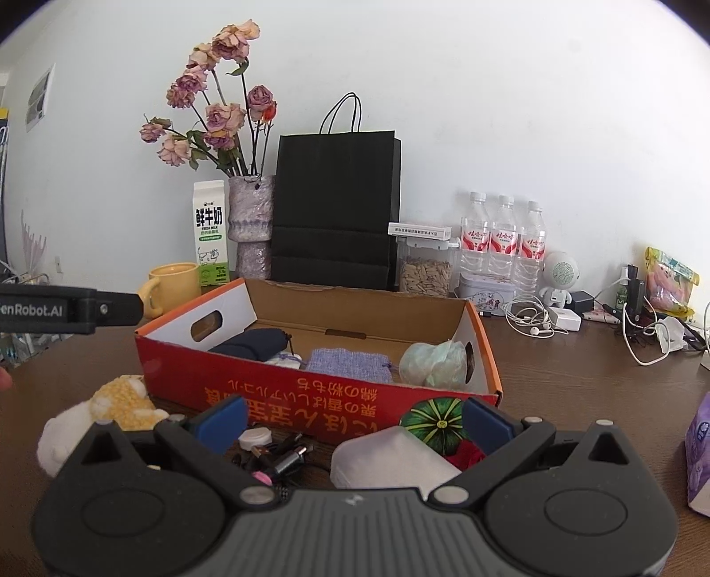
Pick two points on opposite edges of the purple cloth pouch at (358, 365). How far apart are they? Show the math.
Real size ≈ 9.5 cm
Edges: (307, 358), (390, 370)
Apparent size = √((390 − 307)² + (370 − 358)²) = 84 px
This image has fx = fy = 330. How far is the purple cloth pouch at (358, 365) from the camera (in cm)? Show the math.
Depth = focal length × real size / apparent size = 330 × 9.5 / 84 = 37.3 cm
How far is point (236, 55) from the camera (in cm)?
39.7
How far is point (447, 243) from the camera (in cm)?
56.4
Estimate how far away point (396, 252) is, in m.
0.648
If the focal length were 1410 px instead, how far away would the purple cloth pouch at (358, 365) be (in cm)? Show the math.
Depth = focal length × real size / apparent size = 1410 × 9.5 / 84 = 159.5 cm
